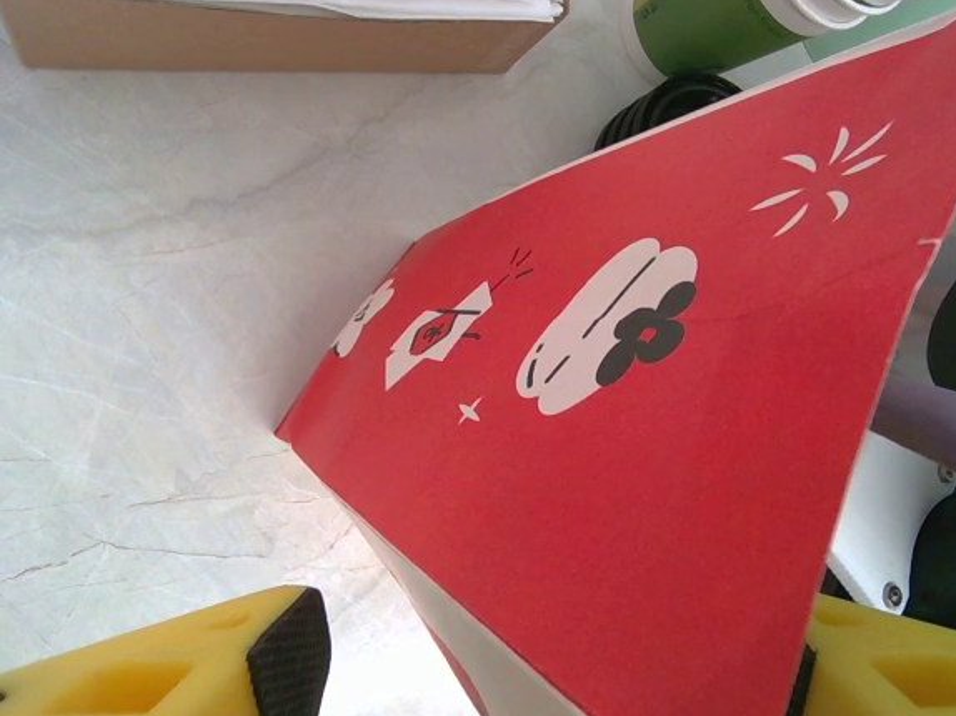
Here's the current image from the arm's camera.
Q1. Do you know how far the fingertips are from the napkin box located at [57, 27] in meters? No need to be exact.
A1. 0.25

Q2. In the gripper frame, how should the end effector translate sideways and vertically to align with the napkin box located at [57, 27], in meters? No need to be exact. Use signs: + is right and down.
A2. (-0.15, -0.08)

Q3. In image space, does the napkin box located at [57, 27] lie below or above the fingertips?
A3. above

